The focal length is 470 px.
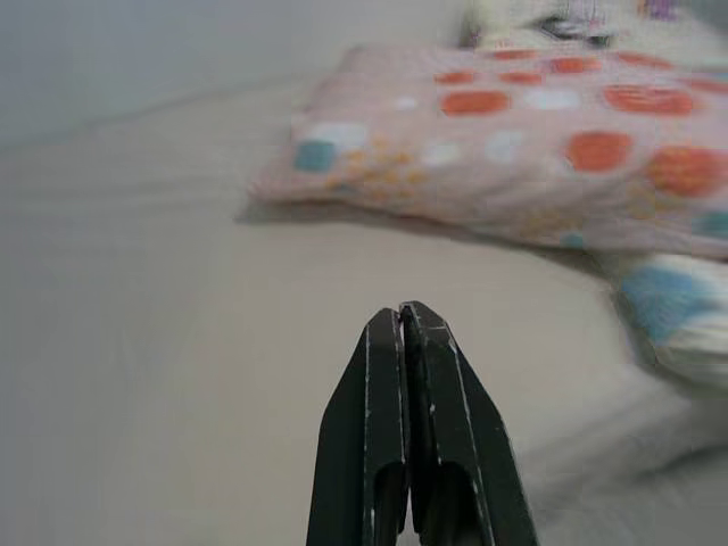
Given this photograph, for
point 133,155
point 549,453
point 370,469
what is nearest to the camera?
point 370,469

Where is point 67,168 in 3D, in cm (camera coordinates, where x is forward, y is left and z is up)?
(78.4, 51.1, 17.2)

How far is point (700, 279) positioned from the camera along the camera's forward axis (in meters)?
0.453

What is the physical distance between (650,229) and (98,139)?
33.92 inches

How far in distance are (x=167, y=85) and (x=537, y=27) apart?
2.550 feet

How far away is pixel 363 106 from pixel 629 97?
1.000 feet

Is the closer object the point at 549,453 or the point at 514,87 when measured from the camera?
the point at 549,453

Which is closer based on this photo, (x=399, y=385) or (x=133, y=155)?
(x=399, y=385)

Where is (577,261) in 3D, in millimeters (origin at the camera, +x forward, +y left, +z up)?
(550, -245, 12)

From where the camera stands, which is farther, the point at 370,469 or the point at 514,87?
the point at 514,87

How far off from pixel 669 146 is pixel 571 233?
127 mm

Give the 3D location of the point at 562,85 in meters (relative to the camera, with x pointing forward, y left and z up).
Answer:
(0.553, -0.229, 0.220)

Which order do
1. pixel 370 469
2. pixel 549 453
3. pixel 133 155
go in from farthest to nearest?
pixel 133 155 > pixel 549 453 > pixel 370 469

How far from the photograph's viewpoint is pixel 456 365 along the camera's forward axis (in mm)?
79

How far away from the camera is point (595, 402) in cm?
44.7

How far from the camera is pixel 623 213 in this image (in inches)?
19.39

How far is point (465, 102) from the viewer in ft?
1.788

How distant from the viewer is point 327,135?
546mm

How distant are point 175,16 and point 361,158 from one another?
0.523 meters

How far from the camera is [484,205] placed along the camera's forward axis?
523mm

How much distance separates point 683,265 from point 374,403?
1.667 ft

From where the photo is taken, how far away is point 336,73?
2.293 ft

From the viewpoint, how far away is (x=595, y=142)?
0.492 metres
